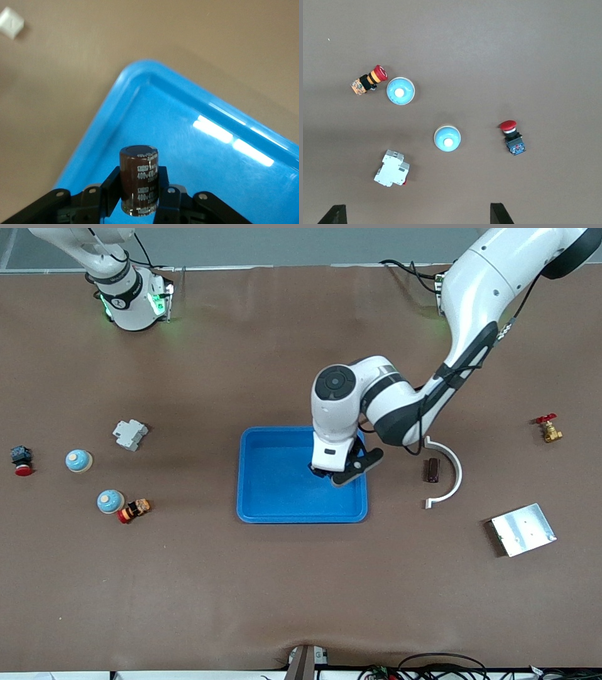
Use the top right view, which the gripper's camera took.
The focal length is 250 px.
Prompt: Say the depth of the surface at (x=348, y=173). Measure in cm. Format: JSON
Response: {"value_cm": 59.0}

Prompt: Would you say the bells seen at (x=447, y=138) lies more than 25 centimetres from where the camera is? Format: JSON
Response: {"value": true}

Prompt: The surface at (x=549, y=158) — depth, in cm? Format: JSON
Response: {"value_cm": 62.3}

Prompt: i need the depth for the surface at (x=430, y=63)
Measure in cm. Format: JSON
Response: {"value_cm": 55.3}

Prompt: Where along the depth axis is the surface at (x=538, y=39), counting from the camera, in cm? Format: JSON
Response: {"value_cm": 56.1}

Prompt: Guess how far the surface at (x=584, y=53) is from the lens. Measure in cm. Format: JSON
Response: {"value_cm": 57.6}

